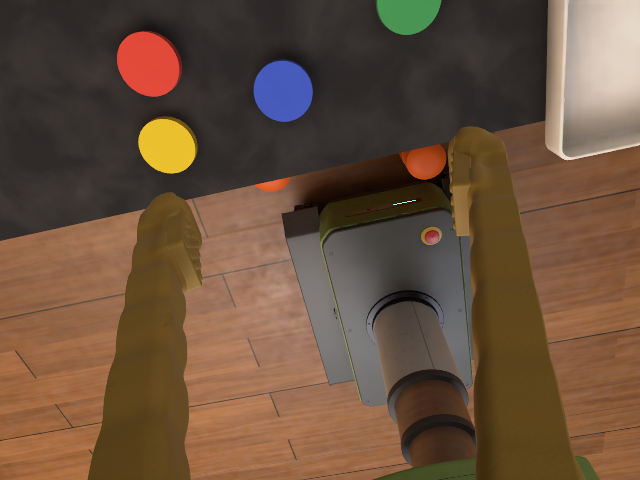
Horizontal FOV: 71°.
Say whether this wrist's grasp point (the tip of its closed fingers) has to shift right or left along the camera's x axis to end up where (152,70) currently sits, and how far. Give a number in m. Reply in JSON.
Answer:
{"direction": "left", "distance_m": 0.121}

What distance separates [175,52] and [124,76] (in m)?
0.042

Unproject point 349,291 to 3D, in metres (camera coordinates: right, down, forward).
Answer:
(0.072, 0.126, 1.102)

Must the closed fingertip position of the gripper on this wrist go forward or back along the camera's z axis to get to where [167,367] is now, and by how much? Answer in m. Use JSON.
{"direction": "back", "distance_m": 0.080}

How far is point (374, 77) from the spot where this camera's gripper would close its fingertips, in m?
0.202

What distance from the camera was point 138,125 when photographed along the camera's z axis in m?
0.355

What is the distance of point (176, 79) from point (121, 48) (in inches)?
1.63

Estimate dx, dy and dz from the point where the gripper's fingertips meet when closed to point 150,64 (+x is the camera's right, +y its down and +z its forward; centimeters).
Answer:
(-12.2, -10.8, 15.3)

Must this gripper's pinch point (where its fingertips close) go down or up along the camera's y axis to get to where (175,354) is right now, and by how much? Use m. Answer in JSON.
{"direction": "down", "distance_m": 0.046}

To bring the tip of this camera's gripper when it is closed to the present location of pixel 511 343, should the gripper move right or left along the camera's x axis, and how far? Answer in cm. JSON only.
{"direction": "right", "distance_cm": 3.3}

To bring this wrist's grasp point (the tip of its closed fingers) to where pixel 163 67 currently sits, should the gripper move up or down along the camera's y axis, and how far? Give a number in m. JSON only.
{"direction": "up", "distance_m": 0.106}

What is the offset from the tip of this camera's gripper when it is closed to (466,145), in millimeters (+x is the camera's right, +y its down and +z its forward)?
(49, -12, -24)

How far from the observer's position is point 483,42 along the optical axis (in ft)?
1.083

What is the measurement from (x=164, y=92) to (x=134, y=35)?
0.041 metres

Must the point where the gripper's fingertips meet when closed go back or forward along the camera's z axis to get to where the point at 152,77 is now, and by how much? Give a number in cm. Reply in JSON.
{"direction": "forward", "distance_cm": 15.7}

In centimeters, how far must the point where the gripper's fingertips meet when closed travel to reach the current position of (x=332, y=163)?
20.6

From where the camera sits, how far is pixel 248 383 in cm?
157.8

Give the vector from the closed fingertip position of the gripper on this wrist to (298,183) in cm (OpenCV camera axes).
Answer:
(-5.8, -13.3, 104.3)

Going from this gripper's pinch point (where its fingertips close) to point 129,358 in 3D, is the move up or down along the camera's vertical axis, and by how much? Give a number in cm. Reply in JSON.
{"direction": "down", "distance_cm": 4.4}

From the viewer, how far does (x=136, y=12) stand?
0.316m
